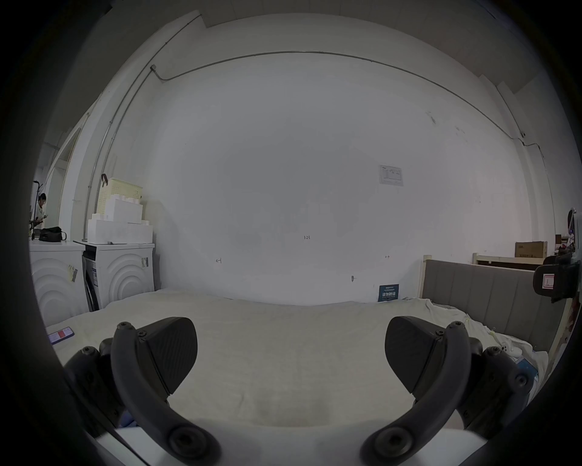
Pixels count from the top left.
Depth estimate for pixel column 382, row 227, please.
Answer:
Pixel column 382, row 227 sits about 116.7 centimeters away.
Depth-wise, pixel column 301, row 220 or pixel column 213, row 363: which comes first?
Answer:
The nearer one is pixel column 213, row 363.
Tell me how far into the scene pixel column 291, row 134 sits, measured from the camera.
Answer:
The depth is 122.9 centimeters.
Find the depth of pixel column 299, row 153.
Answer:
Close to 121.9 centimeters.
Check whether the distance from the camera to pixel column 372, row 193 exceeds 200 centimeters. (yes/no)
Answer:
No
